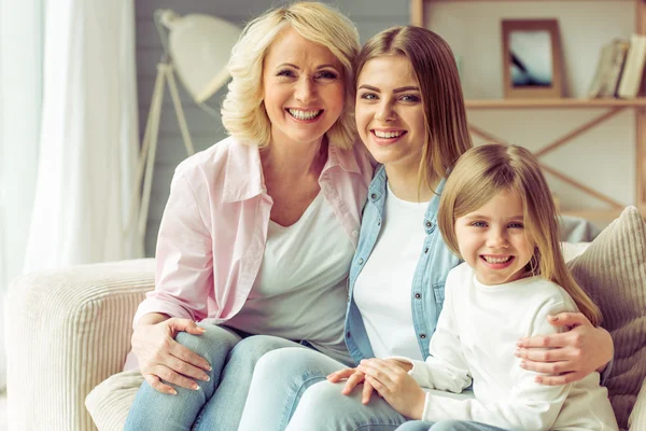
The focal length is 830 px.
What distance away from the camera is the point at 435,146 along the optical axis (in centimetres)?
168

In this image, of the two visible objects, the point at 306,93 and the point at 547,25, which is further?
the point at 547,25

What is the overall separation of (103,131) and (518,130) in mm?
1933

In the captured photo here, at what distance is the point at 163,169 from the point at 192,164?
2375 mm

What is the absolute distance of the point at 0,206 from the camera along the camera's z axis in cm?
278

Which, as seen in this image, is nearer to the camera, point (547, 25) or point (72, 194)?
point (72, 194)

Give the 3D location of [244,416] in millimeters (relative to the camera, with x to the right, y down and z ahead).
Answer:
(-137, 352, 1451)

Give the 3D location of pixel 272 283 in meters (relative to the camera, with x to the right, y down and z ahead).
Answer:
(-0.11, 0.15, 1.80)

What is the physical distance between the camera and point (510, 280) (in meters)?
1.42

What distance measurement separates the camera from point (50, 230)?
2826 mm

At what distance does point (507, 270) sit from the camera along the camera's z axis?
54.5 inches

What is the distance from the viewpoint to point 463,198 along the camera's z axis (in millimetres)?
1418

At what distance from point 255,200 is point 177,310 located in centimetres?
29

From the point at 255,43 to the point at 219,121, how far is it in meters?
2.37

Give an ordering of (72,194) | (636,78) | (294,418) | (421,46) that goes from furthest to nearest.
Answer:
(636,78) → (72,194) → (421,46) → (294,418)

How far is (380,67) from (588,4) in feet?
8.10

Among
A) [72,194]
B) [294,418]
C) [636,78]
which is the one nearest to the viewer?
[294,418]

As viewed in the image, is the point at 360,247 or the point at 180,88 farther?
the point at 180,88

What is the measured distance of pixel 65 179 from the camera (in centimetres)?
283

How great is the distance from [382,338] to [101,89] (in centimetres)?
173

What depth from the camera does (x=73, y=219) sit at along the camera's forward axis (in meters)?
2.85

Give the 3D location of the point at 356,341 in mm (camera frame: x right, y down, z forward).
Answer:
(73, 272, 1791)

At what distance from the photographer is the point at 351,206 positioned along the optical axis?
1.84 meters
